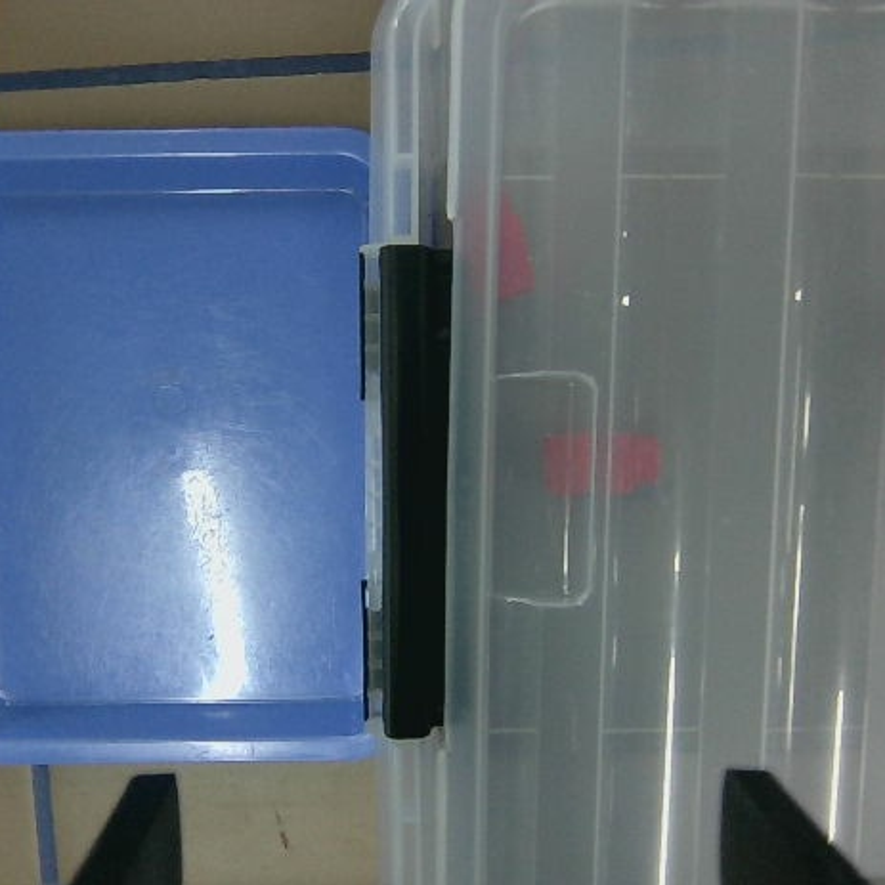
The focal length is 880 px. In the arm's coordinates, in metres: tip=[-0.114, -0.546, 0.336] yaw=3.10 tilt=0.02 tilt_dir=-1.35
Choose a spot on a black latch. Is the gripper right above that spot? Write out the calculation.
Black latch: at (413, 488)
Spot straight below the gripper: (424, 583)
Gap right in the picture ≈ -0.003 m
Gap up in the picture ≈ 0.035 m
Picture right, in the arm's axes = (cos(yaw), sin(yaw)) = (cos(3.10), sin(3.10)) = (-0.999, 0.042)
Picture up, in the arm's axes = (-sin(yaw), cos(yaw)) = (-0.042, -0.999)
Move = gap right · picture right + gap up · picture up = -0.003 · (-0.999, 0.042) + 0.035 · (-0.042, -0.999) = (0.002, -0.035) m
New position = tip + move = (-0.114, -0.546) + (0.002, -0.035) = (-0.112, -0.581) m
Length of the move = √(0.002² + (-0.035)²) = 0.035 m
Lined up (within 0.02 m)? 0.035 ≥ 0.02, so no
